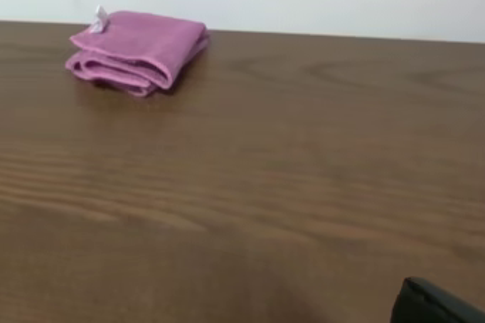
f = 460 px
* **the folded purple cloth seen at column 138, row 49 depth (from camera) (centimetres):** 46.4
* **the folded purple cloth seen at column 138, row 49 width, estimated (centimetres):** 11.9
